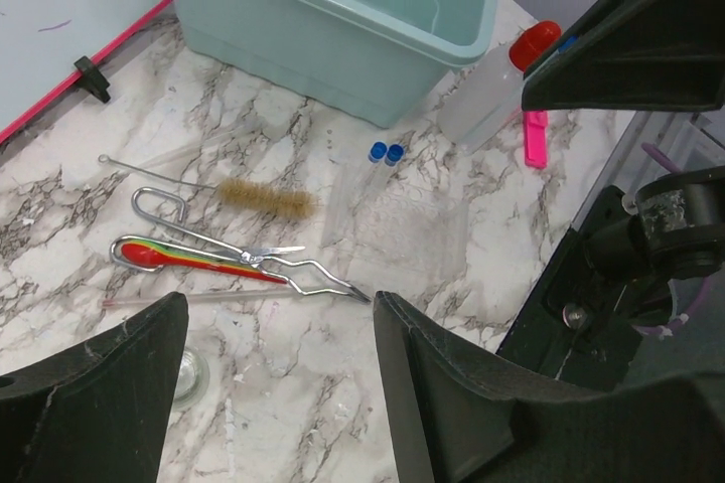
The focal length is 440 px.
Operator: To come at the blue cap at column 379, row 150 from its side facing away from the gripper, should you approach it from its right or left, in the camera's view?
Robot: right
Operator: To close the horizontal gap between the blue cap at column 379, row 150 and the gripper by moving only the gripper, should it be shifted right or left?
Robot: right
